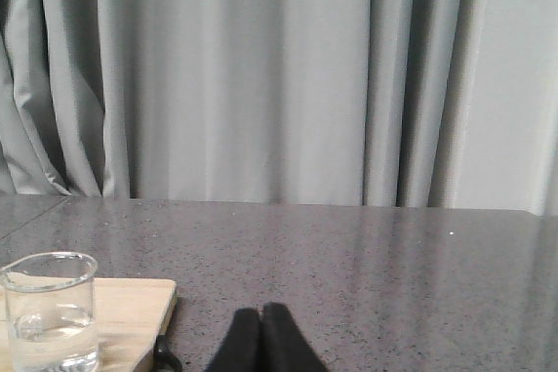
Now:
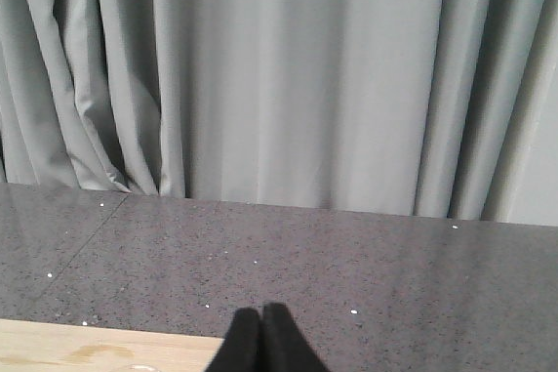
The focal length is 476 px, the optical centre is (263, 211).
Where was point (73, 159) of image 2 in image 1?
[10, 163]
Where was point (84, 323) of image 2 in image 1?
hidden
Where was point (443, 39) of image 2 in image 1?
[375, 31]
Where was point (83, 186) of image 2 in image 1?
[19, 192]
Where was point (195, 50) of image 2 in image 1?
[139, 47]
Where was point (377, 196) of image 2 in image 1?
[325, 188]
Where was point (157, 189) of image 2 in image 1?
[100, 190]
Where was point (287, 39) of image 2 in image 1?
[229, 31]
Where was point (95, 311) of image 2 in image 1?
hidden
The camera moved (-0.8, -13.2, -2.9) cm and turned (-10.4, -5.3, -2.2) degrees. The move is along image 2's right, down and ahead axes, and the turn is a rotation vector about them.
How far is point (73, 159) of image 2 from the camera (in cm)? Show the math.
Match in image 1: (10, 163)
Lens distortion: small
With the camera's turn undone = (10, 163) rotated by (10.4, 5.3, 2.2) degrees = (60, 68)
Parallax in y = 68 − 159 = -91 px
Pixels from centre = 68 − 211 = -143 px
Depth = (focal length × move down − pixels from centre × move ahead) / parallax = (476 × (-13.2) − (-143) × (-2.9)) / (-91) = (-6283.2 − 414.7) / (-91) = -6697.9 / (-91) = 73.6 cm
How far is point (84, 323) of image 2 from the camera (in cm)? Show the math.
Match in image 1: hidden, so can't triangulate
Depth by eye ≈ 46.8 cm
